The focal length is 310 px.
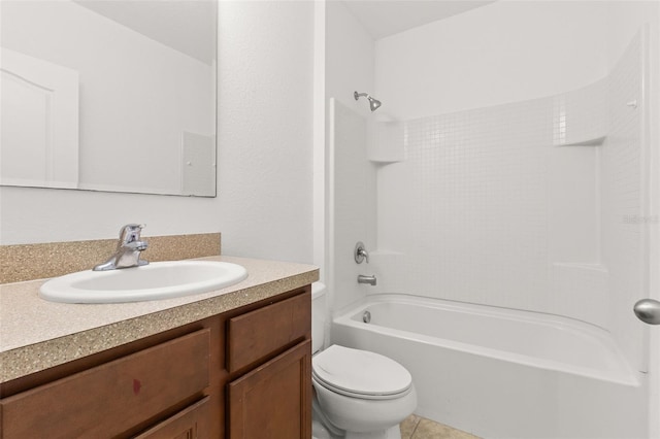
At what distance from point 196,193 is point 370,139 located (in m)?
1.57

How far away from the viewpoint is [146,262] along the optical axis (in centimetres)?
90

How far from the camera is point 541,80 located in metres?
1.97

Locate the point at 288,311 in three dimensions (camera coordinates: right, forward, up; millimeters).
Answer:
(-113, 843, -249)

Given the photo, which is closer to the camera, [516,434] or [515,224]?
[516,434]

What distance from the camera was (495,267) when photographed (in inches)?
82.4

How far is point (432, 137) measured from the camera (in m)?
2.33

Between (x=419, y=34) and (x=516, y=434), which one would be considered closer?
(x=516, y=434)

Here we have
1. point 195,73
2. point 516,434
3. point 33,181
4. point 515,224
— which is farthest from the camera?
point 515,224

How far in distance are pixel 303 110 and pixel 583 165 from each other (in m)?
1.69

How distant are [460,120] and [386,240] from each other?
104 cm

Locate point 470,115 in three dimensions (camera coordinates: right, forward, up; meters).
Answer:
(0.99, 2.19, 0.73)

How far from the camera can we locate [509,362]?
1.42 metres

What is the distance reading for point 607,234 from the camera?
1.70m

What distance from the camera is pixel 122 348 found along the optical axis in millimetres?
499

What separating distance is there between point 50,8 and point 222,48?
0.57 m

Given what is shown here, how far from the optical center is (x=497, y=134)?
2.11 metres

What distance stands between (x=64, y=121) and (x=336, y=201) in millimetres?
1332

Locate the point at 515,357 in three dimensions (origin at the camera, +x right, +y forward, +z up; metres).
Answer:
(0.86, 1.45, -0.64)

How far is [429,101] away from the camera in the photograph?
2350mm

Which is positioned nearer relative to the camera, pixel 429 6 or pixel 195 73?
pixel 195 73

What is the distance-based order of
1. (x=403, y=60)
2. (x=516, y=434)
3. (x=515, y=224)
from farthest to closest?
(x=403, y=60)
(x=515, y=224)
(x=516, y=434)

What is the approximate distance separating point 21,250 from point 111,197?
9.9 inches
